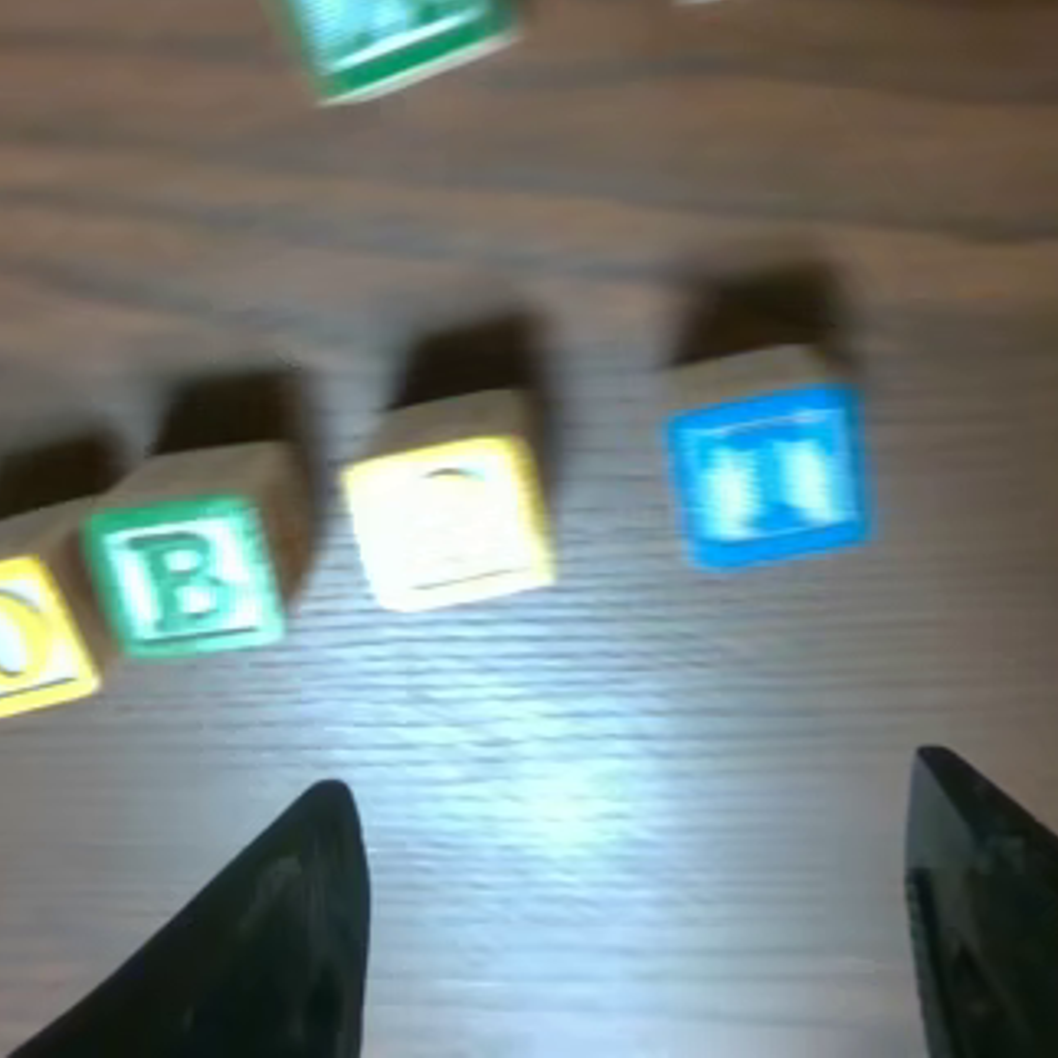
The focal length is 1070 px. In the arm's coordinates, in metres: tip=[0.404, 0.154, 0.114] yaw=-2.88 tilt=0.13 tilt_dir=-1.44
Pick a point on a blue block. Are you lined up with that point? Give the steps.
Blue block: at (764, 450)
Going straight down, the gripper lands at: (597, 452)
Error right in the picture ≈ 0.029 m
Error up in the picture ≈ 0.010 m
Picture right, in the arm's axes = (cos(yaw), sin(yaw)) = (cos(-2.88), sin(-2.88)) = (-0.966, -0.259)
Picture up, in the arm's axes = (-sin(yaw), cos(yaw)) = (0.259, -0.966)
Move = error right × picture right + error up × picture up = 0.029 × (-0.966, -0.259) + 0.010 × (0.259, -0.966) = (-0.025, -0.017) m
Goal = tip + move = (0.404, 0.154) + (-0.025, -0.017) = (0.379, 0.137) m
Length of the move = √((-0.025)² + (-0.017)²) = 0.030 m
Lined up (within 0.02 m)? 0.030 ≥ 0.02, so no
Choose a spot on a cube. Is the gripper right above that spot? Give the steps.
Cube: at (443, 496)
Going straight down, the gripper lands at: (597, 452)
Error right in the picture ≈ -0.028 m
Error up in the picture ≈ 0.001 m
Picture right, in the arm's axes = (cos(yaw), sin(yaw)) = (cos(-2.88), sin(-2.88)) = (-0.966, -0.259)
Picture up, in the arm's axes = (-sin(yaw), cos(yaw)) = (0.259, -0.966)
Move = error right × picture right + error up × picture up = -0.028 × (-0.966, -0.259) + 0.001 × (0.259, -0.966) = (0.027, 0.006) m
Goal = tip + move = (0.404, 0.154) + (0.027, 0.006) = (0.431, 0.160) m
Length of the move = √(0.027² + 0.006²) = 0.028 m
Lined up (within 0.02 m)? 0.028 ≥ 0.02, so no
